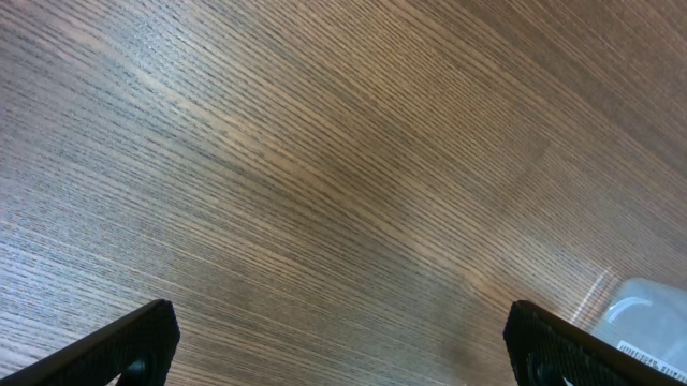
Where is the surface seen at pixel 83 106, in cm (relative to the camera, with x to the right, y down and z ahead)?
(-10.9, -3.6, 14.3)

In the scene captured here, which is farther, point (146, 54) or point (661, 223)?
point (661, 223)

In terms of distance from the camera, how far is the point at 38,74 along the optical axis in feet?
0.453

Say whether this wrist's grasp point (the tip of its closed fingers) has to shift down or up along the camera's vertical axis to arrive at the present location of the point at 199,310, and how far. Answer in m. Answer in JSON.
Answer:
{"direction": "down", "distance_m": 0.023}

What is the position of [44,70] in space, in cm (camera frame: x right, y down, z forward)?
(-12.1, -5.0, 13.8)

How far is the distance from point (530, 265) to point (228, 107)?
7.63 inches

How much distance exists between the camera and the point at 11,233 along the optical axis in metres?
0.144

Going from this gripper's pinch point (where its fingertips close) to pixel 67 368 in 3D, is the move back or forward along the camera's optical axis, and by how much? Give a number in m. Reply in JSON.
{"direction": "back", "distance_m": 0.036}

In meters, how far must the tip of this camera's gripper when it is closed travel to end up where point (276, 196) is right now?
0.086

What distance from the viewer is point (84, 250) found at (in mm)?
152

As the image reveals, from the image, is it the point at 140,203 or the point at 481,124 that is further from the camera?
the point at 481,124

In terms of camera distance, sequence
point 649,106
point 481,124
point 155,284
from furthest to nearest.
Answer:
point 649,106
point 481,124
point 155,284

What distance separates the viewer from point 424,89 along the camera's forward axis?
178 millimetres

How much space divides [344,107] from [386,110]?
0.073 feet

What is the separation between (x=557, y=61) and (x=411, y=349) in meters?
0.184

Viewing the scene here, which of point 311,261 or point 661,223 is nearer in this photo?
point 311,261

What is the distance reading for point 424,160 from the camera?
7.25 inches

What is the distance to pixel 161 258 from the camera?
16.0 cm

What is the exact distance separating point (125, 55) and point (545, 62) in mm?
210

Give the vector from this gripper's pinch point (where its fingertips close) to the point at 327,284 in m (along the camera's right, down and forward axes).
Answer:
(-0.008, 0.014, 0.087)

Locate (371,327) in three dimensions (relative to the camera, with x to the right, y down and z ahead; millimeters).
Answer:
(15, 74, 192)

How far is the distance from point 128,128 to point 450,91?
0.154 metres

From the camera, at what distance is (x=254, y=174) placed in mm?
164

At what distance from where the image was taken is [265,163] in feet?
0.540

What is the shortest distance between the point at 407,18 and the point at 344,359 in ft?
0.596

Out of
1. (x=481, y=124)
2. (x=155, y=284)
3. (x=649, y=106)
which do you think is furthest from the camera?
(x=649, y=106)

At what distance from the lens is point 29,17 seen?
0.135 metres
